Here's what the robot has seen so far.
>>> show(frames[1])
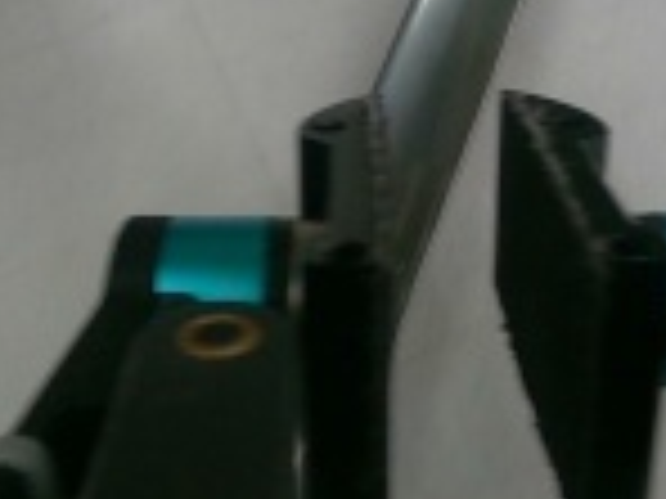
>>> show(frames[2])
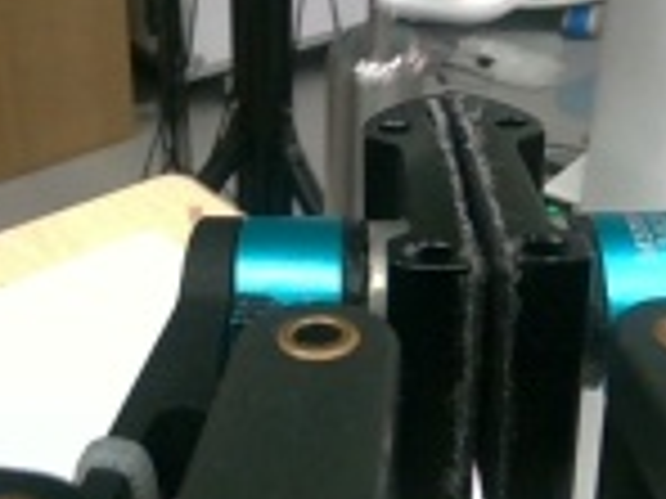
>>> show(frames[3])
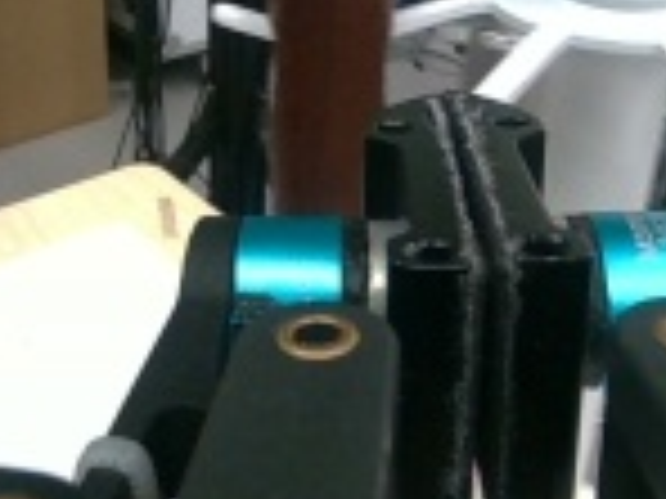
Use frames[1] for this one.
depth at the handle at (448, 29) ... 160 millimeters.
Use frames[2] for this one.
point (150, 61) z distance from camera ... 2489 millimeters.
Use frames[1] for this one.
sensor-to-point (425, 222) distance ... 145 millimeters.
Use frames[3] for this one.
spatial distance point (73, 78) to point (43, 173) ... 261 millimeters.
